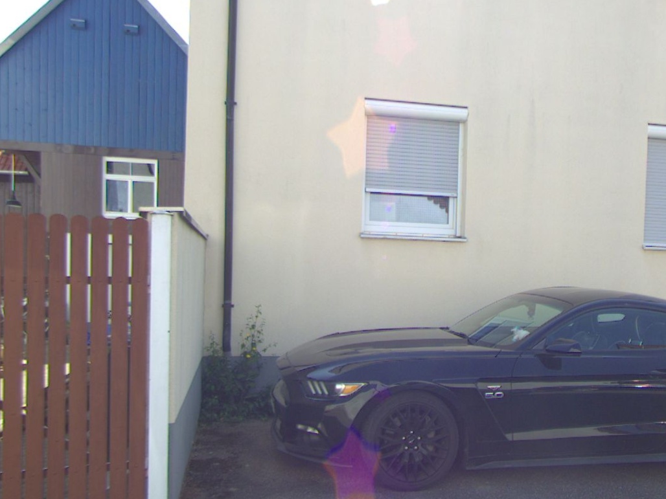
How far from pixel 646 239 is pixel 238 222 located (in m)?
4.63

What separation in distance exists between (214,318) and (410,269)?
82.4 inches

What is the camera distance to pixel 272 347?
6606 mm

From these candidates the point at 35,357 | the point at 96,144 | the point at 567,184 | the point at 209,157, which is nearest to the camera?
the point at 35,357

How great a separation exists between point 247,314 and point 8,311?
10.9 feet

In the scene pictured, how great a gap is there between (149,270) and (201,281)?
3013 millimetres

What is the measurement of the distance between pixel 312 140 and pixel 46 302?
3742 mm

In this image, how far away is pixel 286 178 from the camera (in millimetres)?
6627

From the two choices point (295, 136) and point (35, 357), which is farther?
point (295, 136)

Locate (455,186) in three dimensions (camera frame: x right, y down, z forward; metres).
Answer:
(1.36, -0.67, 7.02)

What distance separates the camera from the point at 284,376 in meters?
6.53

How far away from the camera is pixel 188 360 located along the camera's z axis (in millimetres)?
5510

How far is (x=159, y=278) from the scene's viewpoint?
3.60 metres

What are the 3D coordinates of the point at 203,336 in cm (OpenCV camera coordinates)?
(-129, 85, 651)

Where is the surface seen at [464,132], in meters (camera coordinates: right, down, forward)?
(1.43, -1.22, 6.89)

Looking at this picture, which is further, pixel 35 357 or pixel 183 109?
pixel 183 109

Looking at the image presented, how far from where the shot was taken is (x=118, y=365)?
3478 mm

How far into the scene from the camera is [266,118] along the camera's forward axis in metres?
6.60

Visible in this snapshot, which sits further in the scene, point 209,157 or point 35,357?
point 209,157

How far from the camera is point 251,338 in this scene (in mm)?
6552

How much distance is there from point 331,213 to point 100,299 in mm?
3472

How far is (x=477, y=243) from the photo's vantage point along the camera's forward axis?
6879 millimetres

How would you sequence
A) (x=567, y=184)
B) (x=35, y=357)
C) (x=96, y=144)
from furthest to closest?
(x=96, y=144) > (x=567, y=184) > (x=35, y=357)
